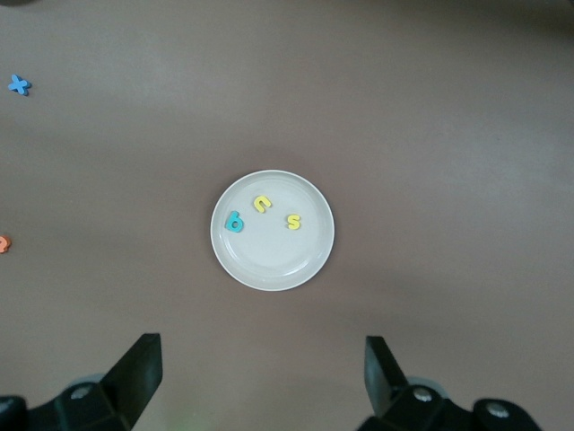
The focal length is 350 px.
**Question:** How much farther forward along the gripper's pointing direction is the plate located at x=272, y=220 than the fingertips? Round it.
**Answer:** 16 inches

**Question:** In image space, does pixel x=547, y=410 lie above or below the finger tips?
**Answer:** below

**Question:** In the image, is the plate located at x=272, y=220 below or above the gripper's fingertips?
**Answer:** above

